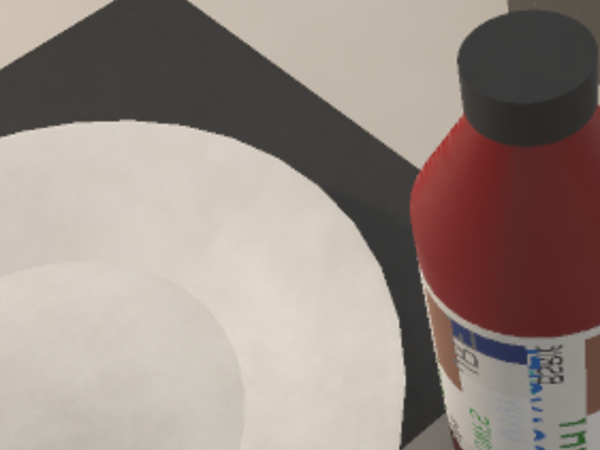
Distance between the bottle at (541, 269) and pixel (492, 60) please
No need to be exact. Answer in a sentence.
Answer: The distance separating the bottle at (541, 269) and pixel (492, 60) is roughly 49 millimetres.
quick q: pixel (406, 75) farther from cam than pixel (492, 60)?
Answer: yes
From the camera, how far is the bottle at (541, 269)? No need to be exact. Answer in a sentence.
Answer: The camera sees the bottle at (541, 269) at a depth of 254 millimetres.
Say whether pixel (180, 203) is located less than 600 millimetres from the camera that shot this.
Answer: yes
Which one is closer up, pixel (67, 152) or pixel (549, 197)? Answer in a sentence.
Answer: Between pixel (67, 152) and pixel (549, 197), the one closer to the camera is pixel (549, 197).
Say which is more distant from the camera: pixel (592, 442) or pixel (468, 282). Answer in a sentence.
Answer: Given pixel (592, 442) and pixel (468, 282), the farther one from the lens is pixel (592, 442).
